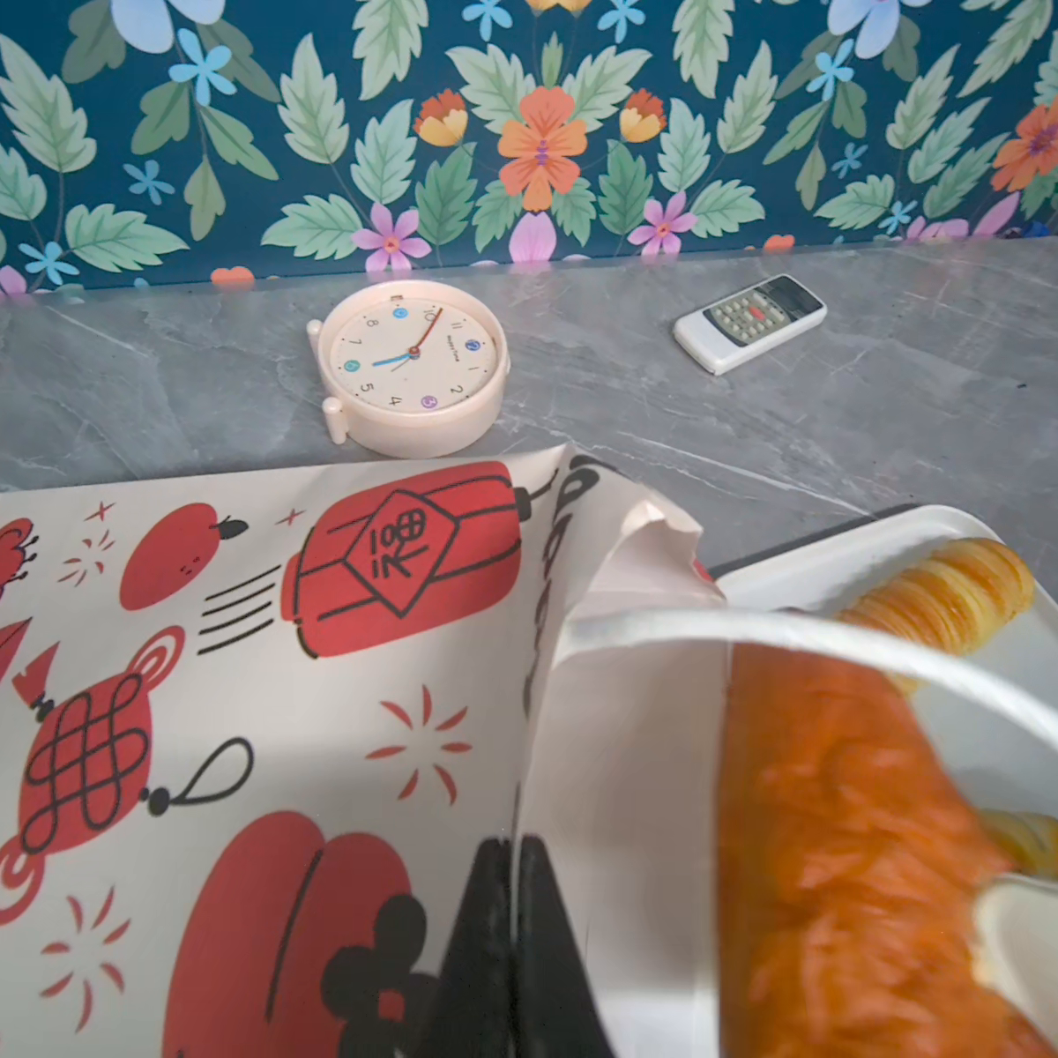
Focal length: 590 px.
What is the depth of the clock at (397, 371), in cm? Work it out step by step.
Physical size ≈ 12.1 cm
Opposite edges: (324, 386), (506, 350)
Size in the image = √((506 - 324)² + (386 - 350)²) = 186 px
Distance from the camera = focal length × physical size / size in the image = 590 × 12.1 / 186 = 38.4 cm
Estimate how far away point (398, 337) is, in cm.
39.8
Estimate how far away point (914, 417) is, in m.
0.449
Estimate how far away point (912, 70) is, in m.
0.478
